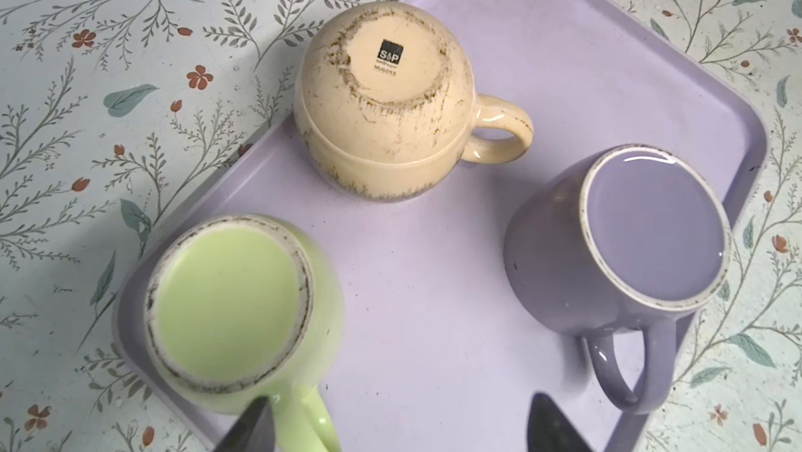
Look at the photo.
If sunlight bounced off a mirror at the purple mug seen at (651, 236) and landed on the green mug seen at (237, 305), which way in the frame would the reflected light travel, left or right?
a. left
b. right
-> a
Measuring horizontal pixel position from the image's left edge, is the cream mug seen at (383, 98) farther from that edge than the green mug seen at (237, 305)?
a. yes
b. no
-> a
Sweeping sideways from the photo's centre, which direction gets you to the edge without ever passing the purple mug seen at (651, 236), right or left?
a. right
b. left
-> b
